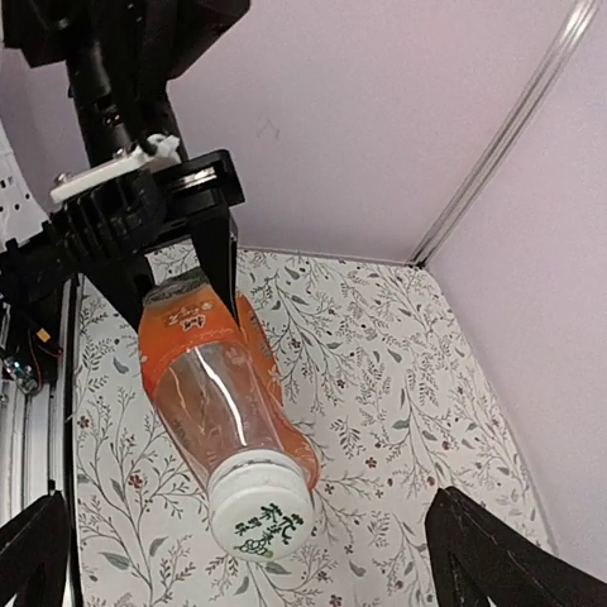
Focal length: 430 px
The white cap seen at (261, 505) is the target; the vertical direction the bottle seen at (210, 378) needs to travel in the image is down.
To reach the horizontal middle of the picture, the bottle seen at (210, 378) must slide right.
